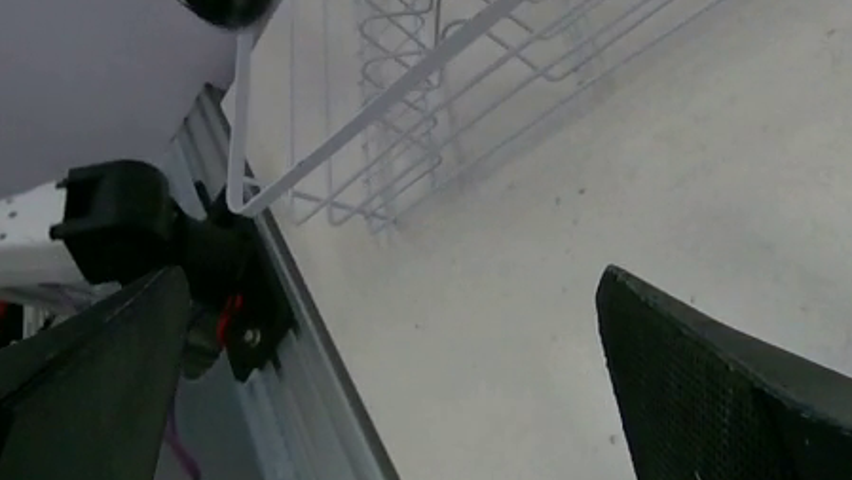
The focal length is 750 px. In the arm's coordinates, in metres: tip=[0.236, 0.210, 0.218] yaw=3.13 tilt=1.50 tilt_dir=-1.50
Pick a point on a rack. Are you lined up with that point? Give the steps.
Rack: at (448, 88)
Where the gripper would land if lowered vertically: (822, 428)
Gap right in the image ~ -0.167 m
Gap up in the image ~ 0.255 m
Image right, in the arm's axes = (cos(yaw), sin(yaw)) = (cos(3.13), sin(3.13)) = (-1.000, 0.012)
Image up, in the arm's axes = (-sin(yaw), cos(yaw)) = (-0.012, -1.000)
Move = gap right * image right + gap up * image up = -0.167 * (-1.000, 0.012) + 0.255 * (-0.012, -1.000) = (0.164, -0.257) m
Goal = tip + move = (0.236, 0.210) + (0.164, -0.257) = (0.400, -0.047) m
Distance to move = sqrt(0.164**2 + (-0.257)**2) = 0.305 m
Lined up (within 0.02 m)? 0.305 >= 0.02, so no
